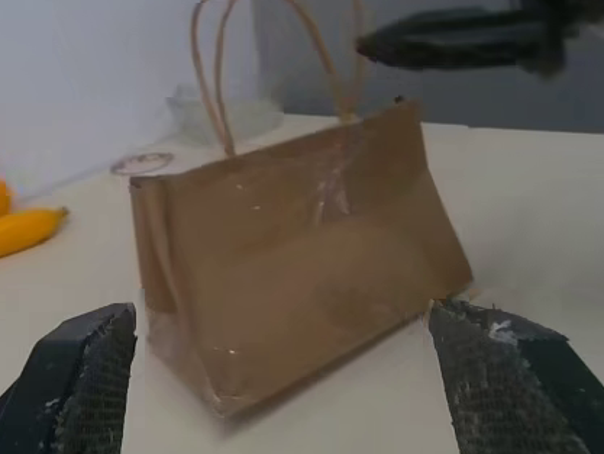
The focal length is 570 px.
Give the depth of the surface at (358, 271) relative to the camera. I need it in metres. About 0.350 m.
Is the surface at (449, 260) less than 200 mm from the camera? No.
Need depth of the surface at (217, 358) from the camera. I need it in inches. Maybe 11.4 in.
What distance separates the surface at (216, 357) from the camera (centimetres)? Somewhere near 28.8 cm.
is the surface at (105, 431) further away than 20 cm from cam No.
